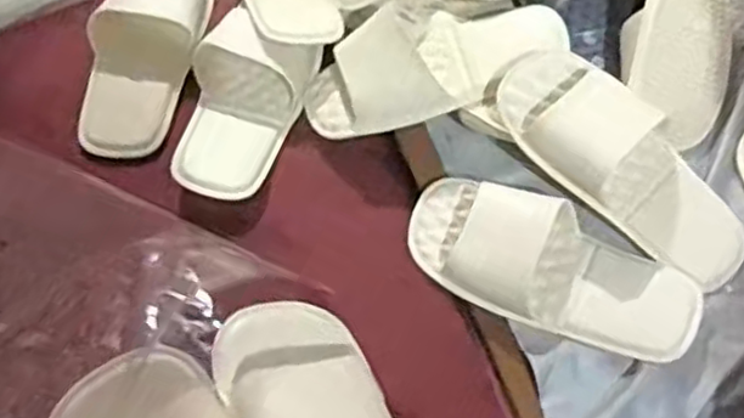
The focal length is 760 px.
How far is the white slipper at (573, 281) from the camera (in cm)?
62.4
